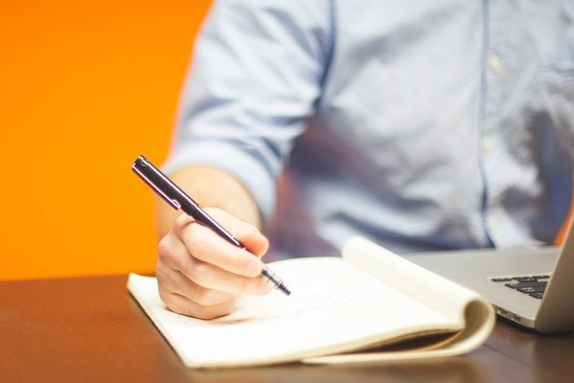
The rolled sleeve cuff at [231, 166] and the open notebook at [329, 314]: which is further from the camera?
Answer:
rolled sleeve cuff
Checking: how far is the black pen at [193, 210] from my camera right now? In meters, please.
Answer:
0.724
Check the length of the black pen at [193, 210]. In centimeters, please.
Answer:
13.8
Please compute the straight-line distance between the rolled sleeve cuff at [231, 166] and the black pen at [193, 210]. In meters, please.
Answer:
0.279
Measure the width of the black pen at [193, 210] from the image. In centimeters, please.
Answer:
1.0
